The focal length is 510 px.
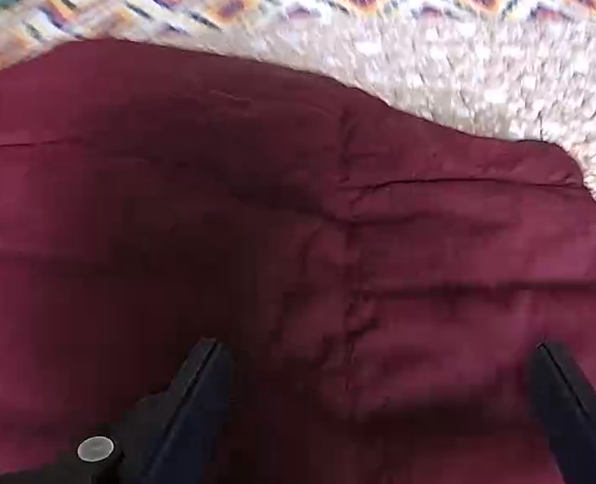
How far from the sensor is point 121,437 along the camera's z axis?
0.080m

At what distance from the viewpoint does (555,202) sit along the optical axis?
17.5 cm

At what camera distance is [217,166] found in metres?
0.196

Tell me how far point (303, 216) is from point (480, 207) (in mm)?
64

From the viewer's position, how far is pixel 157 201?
0.183 m

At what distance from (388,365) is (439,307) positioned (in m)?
0.025

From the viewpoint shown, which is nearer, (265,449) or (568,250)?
(265,449)

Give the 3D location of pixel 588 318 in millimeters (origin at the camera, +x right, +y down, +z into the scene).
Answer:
(93, 26, 146)

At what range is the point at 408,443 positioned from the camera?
0.135 m

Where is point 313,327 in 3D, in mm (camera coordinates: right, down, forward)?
(5, 27, 158)

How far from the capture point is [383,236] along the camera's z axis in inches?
6.89

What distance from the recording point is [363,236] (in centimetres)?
17.6

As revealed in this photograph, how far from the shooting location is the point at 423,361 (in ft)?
0.481

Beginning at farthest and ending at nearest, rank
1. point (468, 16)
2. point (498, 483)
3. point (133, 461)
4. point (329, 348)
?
point (468, 16), point (329, 348), point (498, 483), point (133, 461)

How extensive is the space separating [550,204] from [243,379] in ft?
0.412

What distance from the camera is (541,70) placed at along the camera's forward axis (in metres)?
0.349

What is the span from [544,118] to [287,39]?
0.685 ft

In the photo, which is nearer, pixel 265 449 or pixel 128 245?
pixel 265 449

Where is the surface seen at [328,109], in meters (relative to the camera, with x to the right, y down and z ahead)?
(0.012, -0.057, 0.216)

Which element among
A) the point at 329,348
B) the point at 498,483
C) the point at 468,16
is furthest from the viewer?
the point at 468,16

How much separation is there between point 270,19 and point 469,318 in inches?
13.96

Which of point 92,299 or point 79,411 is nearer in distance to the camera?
point 79,411

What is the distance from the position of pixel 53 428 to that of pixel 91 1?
0.513 m
